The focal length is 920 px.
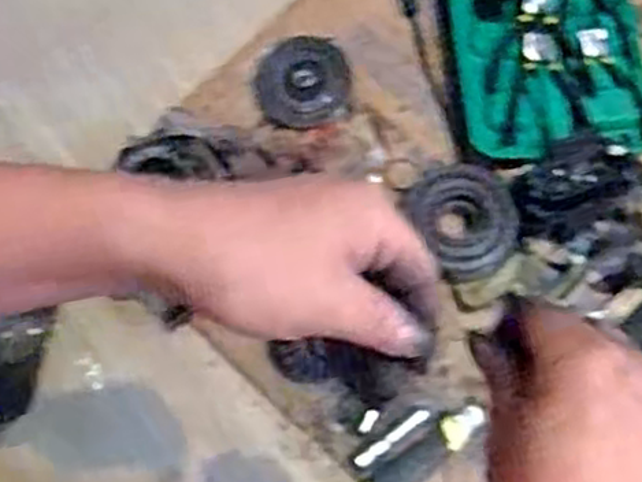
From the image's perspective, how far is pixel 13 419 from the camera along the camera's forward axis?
87.8cm

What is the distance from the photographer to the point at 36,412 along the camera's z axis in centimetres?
88.0

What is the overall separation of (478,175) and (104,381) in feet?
1.328

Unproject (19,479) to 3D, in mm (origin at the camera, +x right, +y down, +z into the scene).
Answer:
(-268, 212, 870)

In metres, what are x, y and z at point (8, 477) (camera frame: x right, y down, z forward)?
(-0.277, 0.209, 0.868)

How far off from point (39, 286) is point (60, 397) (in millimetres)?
539

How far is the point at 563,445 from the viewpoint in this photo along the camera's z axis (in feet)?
1.024

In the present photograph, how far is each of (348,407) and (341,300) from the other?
51.9cm

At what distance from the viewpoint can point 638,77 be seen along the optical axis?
94.8 centimetres

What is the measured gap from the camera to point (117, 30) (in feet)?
3.692

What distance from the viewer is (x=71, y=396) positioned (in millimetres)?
884

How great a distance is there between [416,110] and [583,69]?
185mm

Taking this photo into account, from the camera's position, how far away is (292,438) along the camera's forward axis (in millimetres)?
872

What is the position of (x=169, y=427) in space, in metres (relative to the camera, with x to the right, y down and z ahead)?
(-0.139, 0.172, 0.885)

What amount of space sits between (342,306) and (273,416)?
537mm

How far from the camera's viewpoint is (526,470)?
31.9cm

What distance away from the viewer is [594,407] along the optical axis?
0.312 meters

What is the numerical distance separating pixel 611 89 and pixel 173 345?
516 mm
